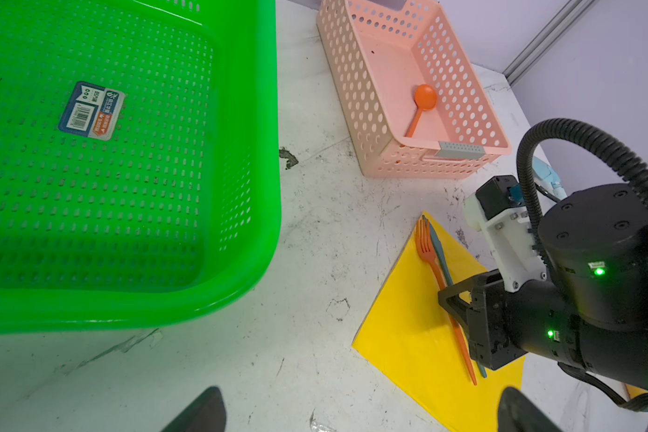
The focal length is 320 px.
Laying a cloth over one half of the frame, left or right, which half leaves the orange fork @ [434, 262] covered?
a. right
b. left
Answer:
a
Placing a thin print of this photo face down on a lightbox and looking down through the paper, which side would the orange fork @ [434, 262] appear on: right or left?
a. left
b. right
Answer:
a
